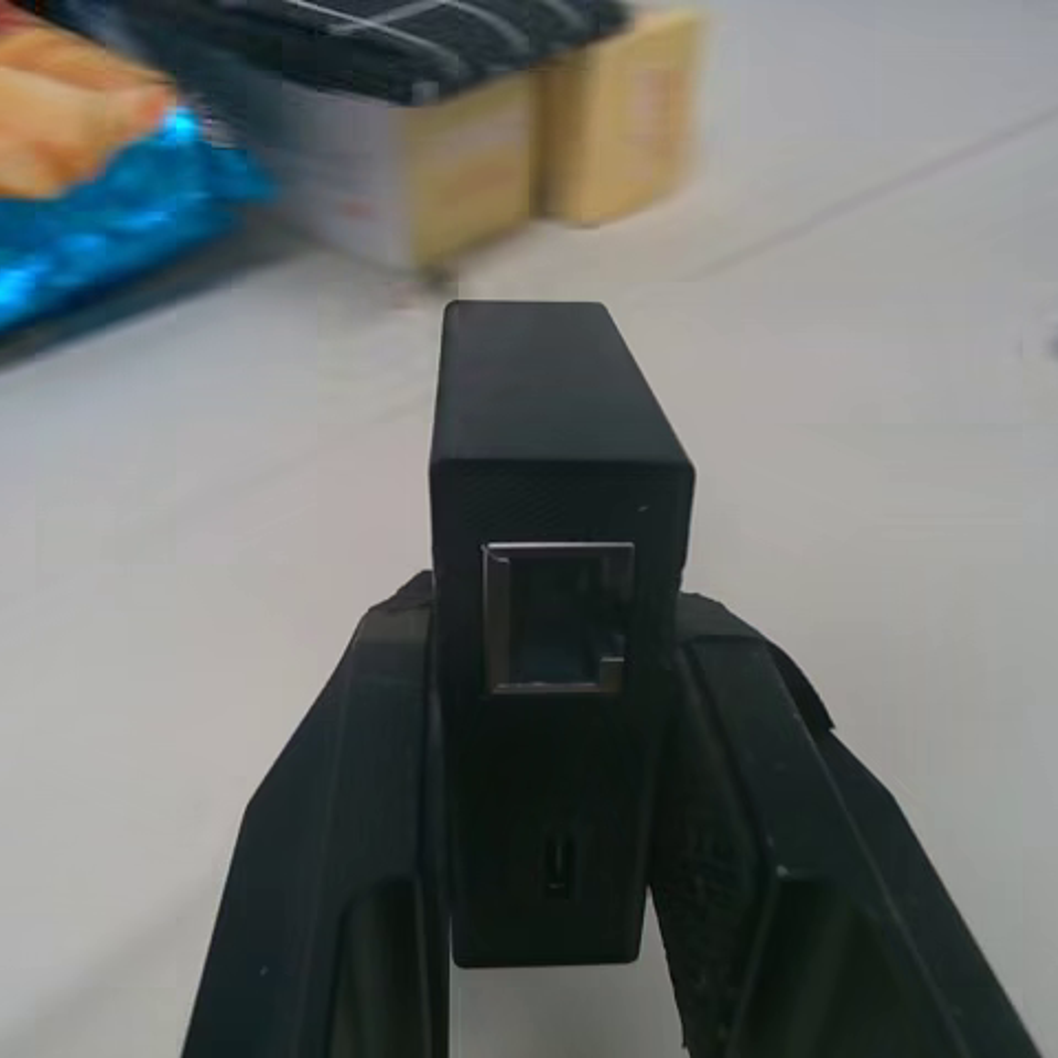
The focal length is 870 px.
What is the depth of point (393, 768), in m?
0.064
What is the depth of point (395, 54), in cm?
23.3
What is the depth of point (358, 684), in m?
0.073
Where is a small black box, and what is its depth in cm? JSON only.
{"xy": [558, 463], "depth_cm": 6.6}
